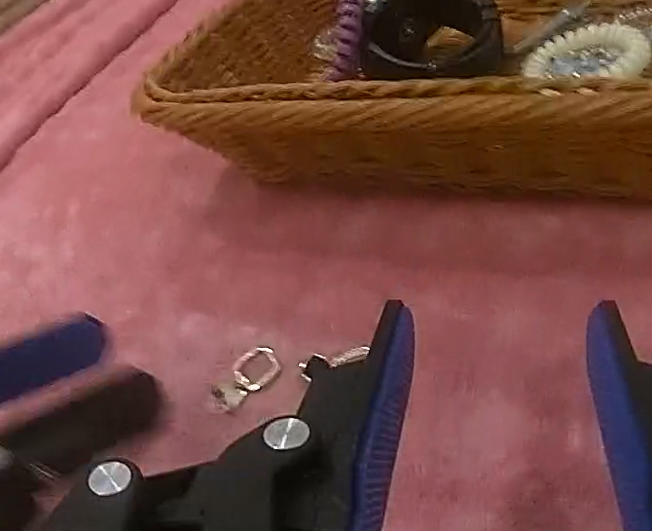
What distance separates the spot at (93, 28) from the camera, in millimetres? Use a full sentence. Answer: In this image, the depth of the spot at (93, 28) is roughly 561 millimetres.
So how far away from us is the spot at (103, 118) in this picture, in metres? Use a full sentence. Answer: The spot at (103, 118) is at a depth of 0.410 metres.
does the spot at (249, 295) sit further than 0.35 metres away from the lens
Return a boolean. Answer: false
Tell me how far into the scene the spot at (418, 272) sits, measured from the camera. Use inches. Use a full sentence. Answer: The camera is separated from the spot at (418, 272) by 8.1 inches.
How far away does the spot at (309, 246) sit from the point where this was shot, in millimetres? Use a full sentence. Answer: Looking through the camera, the spot at (309, 246) is about 238 millimetres away.
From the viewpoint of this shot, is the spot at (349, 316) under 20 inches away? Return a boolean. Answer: true
